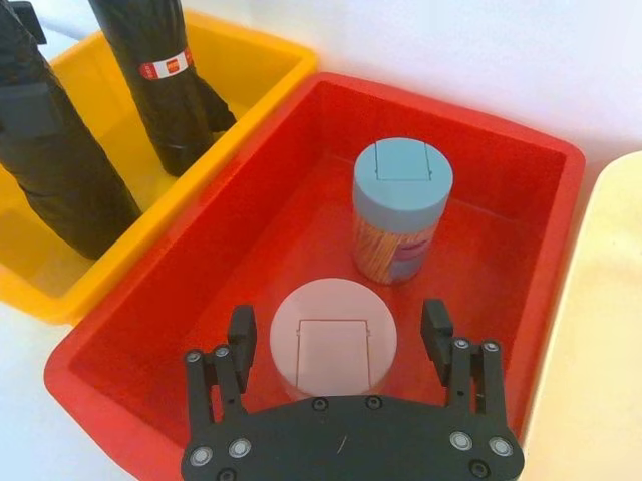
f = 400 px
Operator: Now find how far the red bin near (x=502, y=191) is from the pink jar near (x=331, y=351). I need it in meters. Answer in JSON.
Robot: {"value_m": 0.175}
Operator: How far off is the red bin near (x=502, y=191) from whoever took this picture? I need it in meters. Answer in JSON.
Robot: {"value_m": 0.261}
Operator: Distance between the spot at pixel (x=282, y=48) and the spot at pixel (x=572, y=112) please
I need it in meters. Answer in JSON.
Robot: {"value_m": 0.197}
